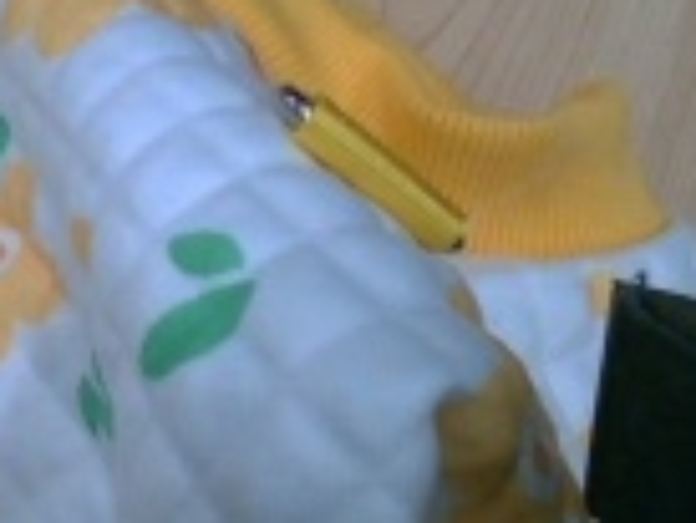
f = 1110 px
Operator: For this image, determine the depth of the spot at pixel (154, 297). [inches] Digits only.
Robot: 3.3
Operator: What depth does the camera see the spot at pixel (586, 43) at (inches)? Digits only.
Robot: 8.5
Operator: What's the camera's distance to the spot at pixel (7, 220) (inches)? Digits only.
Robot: 5.4
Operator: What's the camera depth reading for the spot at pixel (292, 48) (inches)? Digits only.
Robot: 6.8
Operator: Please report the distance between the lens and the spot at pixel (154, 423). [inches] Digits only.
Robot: 3.2
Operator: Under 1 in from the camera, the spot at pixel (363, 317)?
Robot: No
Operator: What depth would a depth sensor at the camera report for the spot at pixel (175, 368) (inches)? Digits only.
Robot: 3.2
